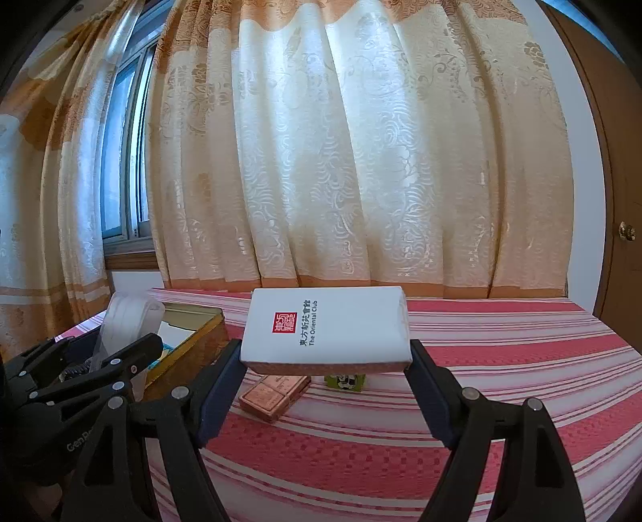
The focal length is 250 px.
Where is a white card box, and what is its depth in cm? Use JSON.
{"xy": [351, 329], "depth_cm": 10.6}
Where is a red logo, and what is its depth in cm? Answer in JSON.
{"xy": [284, 319], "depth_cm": 11.3}
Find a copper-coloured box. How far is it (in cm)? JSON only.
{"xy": [268, 399], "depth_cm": 21.2}
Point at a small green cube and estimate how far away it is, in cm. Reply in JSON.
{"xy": [348, 383], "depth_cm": 24.3}
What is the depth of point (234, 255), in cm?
53.8
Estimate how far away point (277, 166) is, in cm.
48.1
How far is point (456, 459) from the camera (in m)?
0.04
